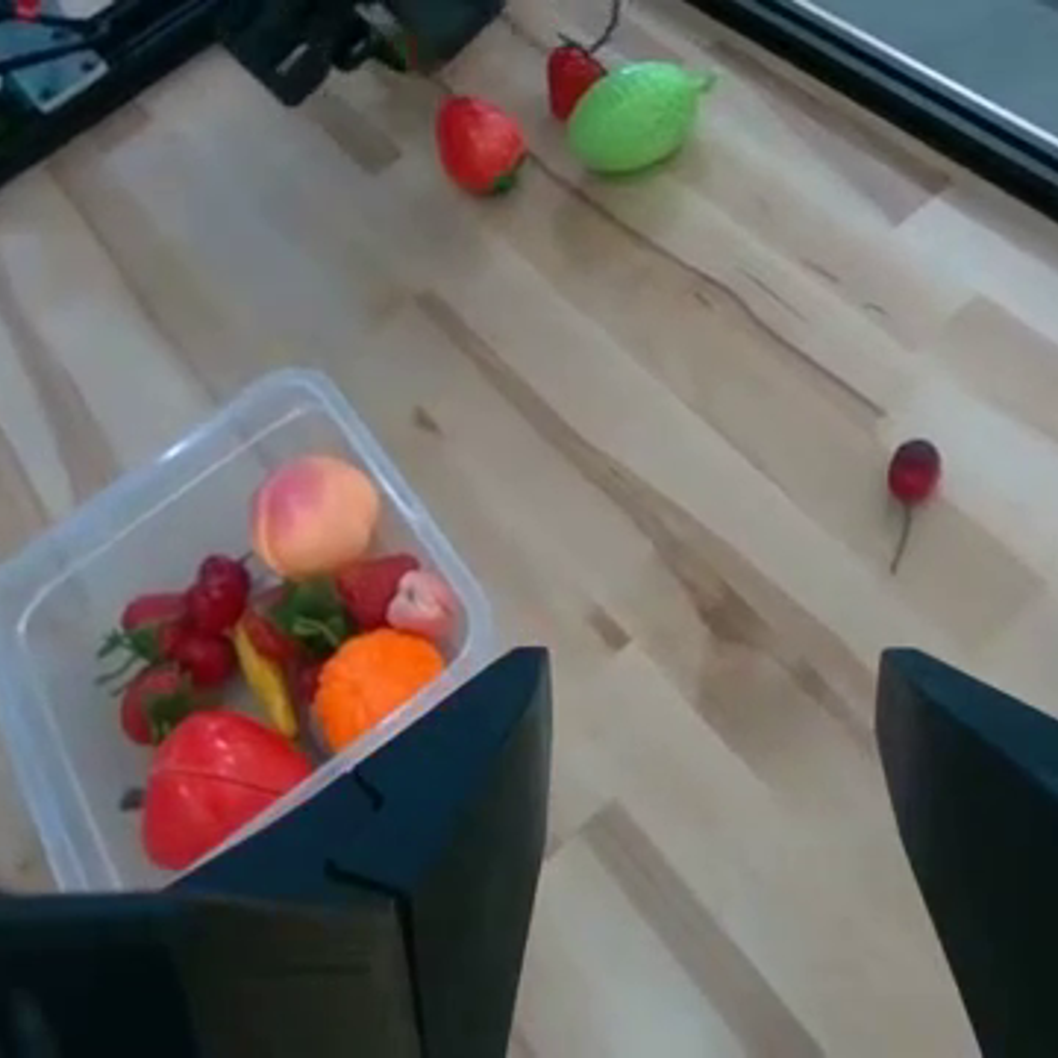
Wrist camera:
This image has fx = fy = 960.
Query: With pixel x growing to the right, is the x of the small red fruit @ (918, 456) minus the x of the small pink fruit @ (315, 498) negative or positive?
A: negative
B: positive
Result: B
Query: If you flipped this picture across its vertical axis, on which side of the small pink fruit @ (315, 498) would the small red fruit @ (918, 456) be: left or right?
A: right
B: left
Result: B
